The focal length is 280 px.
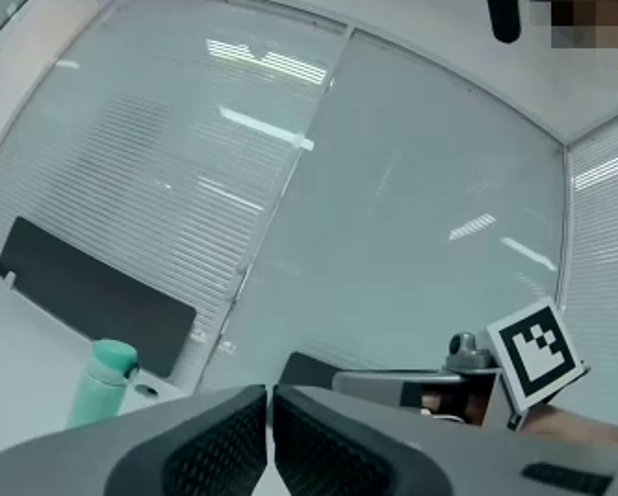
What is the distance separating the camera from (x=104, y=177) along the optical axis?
83.9 centimetres

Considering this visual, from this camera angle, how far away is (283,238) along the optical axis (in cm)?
90.3

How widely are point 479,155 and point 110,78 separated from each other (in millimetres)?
1628

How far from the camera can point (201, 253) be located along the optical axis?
85.1cm

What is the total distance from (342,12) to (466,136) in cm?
84.1

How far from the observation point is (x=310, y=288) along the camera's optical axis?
888mm

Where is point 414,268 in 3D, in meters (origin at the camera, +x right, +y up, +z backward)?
(0.369, -0.070, -0.962)

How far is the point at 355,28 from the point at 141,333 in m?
1.570

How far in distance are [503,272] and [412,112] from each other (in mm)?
744

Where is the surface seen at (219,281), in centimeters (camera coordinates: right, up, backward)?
(-27.9, -10.6, -84.5)

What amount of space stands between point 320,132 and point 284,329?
710 mm

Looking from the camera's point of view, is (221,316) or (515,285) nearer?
(221,316)

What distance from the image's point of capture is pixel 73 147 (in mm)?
836

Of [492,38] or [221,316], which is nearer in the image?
[221,316]

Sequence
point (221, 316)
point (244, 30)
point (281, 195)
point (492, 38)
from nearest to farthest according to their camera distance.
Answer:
1. point (221, 316)
2. point (281, 195)
3. point (244, 30)
4. point (492, 38)

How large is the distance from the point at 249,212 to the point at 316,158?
311mm

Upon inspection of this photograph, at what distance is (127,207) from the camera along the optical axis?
2.743 ft

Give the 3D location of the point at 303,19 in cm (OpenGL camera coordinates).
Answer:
(0.4, 108.7, -112.5)

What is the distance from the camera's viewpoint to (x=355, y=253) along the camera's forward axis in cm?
93.4

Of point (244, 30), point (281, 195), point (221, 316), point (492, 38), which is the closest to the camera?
point (221, 316)

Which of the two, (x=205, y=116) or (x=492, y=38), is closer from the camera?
(x=205, y=116)

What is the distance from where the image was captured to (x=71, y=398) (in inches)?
16.66

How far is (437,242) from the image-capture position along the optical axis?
0.997 meters
